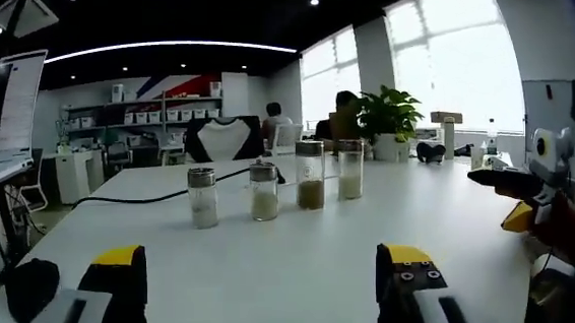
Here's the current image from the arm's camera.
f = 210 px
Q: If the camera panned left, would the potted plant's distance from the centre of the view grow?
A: yes
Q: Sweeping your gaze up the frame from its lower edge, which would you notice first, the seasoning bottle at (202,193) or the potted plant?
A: the seasoning bottle
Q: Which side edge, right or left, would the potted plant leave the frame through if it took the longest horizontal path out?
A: left
